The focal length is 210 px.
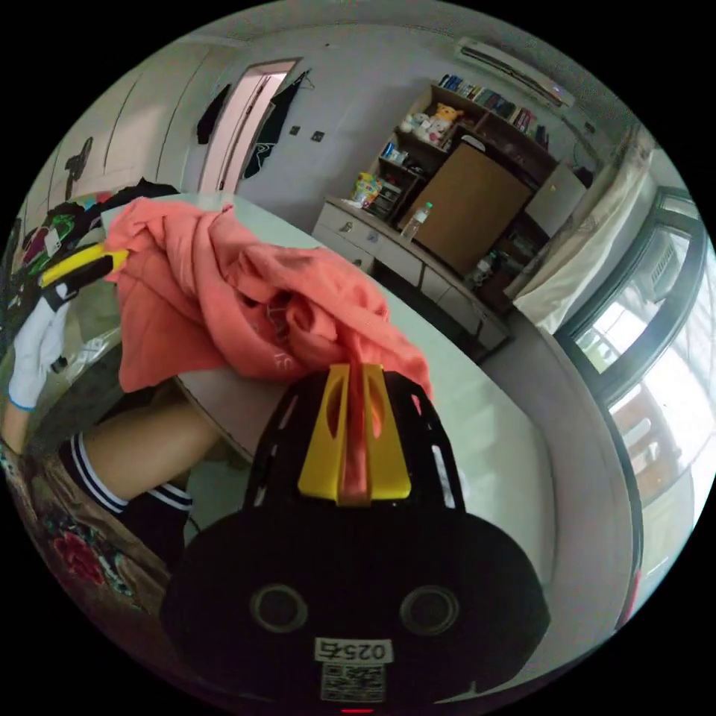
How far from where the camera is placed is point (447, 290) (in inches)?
42.54

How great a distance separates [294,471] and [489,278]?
1.488 meters

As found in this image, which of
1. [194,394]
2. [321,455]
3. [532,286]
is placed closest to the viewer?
[321,455]

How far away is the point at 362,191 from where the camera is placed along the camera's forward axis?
113.4cm

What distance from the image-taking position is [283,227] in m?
0.483

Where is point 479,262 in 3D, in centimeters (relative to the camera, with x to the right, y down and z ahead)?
(70.2, -60.0, 103.6)

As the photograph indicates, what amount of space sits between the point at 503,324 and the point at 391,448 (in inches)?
51.52

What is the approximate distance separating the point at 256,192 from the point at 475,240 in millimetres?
2150

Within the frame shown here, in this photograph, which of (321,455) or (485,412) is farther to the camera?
(485,412)

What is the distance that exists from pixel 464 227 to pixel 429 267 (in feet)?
1.240

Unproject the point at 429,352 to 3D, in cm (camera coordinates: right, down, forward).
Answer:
(14.8, -2.6, 43.5)

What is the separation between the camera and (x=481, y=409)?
16.03 inches

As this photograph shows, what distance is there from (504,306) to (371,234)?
946 millimetres

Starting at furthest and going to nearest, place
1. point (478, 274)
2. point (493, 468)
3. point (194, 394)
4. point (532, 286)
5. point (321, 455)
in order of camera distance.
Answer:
point (478, 274) > point (532, 286) > point (493, 468) > point (194, 394) > point (321, 455)

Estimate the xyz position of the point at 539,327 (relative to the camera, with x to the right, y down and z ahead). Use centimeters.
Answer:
(91.5, -18.7, 83.4)

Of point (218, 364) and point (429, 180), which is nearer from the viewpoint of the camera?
point (218, 364)

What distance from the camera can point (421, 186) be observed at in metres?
1.055

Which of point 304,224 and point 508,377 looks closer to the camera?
point 508,377

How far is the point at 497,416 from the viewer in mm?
427

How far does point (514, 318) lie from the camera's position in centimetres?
113.9

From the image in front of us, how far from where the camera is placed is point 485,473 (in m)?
0.297

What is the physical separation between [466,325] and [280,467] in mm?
1288

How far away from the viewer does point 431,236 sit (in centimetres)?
110.4
